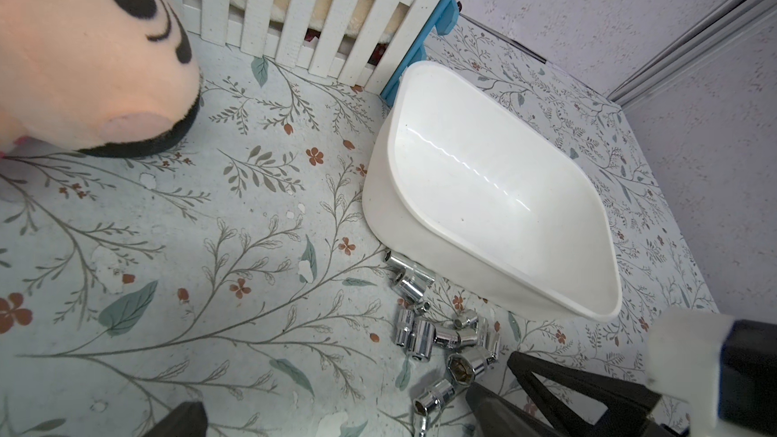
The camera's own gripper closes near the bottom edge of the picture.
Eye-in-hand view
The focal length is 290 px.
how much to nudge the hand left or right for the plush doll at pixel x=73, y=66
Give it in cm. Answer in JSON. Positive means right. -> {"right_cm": -10.7}
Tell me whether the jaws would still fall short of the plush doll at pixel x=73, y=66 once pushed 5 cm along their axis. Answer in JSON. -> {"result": true}
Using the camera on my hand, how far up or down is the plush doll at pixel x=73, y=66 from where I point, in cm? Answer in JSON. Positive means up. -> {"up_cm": 9.6}
